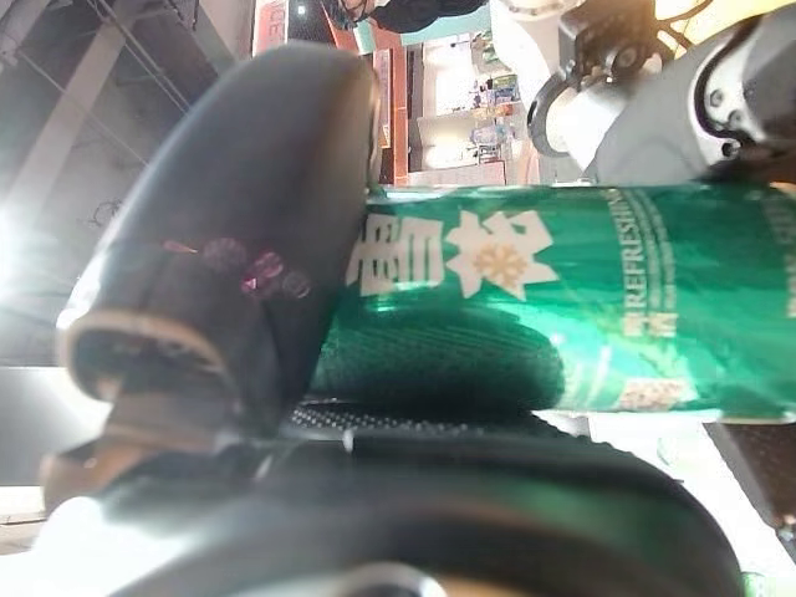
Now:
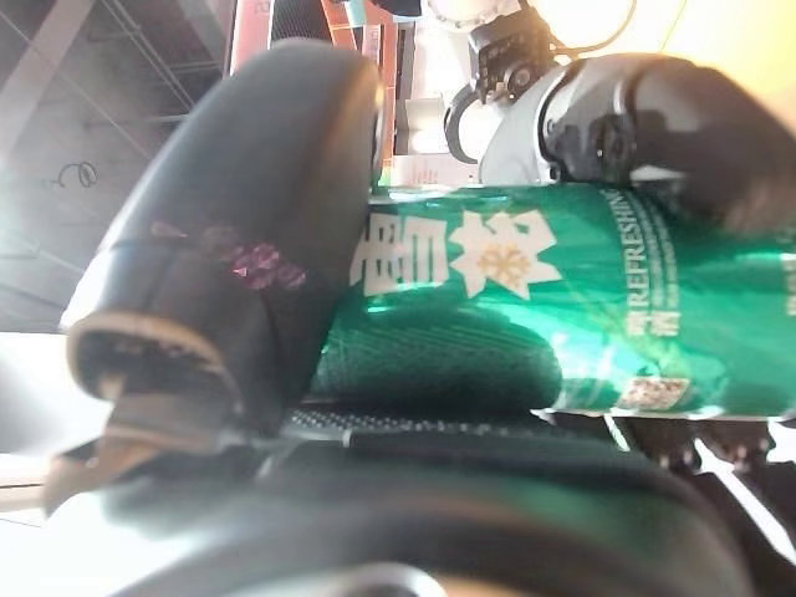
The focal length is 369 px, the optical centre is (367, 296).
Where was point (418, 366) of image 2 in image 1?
moved
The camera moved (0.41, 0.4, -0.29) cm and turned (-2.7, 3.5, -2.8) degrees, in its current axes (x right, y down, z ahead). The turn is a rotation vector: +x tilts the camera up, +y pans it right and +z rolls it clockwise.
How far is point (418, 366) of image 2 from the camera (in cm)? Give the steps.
In image 1: it moved, so can't triangulate
Depth by eye ≈ 6.9 cm
